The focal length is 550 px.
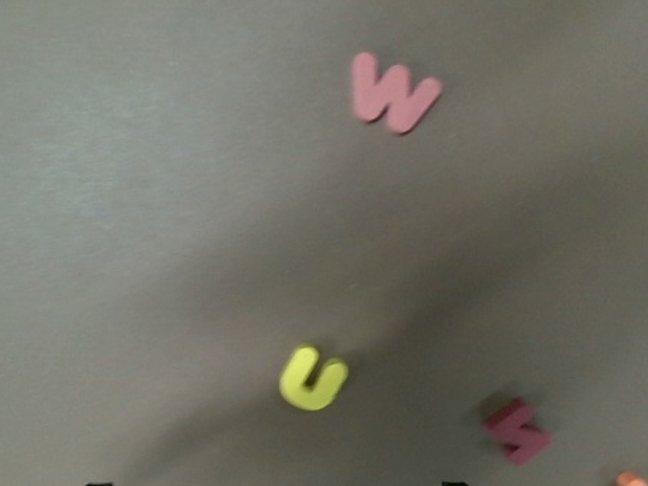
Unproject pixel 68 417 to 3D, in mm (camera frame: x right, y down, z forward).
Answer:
(-104, 71, 217)

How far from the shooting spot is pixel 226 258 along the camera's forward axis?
222mm

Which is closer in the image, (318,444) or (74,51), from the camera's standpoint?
(74,51)

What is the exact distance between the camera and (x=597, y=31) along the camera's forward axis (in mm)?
236

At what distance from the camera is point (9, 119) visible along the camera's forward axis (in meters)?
0.21

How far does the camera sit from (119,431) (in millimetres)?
220

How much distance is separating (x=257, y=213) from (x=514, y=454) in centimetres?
15.5

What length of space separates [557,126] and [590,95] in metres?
0.02

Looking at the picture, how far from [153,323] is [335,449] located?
0.311 ft

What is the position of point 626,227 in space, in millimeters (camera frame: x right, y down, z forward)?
(133, -7, 245)

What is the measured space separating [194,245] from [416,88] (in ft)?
0.36

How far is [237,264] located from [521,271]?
0.12 metres

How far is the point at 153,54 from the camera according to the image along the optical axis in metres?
0.21

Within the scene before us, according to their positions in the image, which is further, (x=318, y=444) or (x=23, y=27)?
(x=318, y=444)

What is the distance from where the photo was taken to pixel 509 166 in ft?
0.77

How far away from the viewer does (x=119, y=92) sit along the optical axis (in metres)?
0.21

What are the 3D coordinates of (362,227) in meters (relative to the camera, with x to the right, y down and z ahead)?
(0.016, -0.006, 0.229)

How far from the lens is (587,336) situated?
0.807 feet

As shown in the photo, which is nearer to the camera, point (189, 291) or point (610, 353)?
point (189, 291)

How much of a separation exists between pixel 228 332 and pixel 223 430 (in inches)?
1.68

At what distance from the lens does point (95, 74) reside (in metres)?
0.21
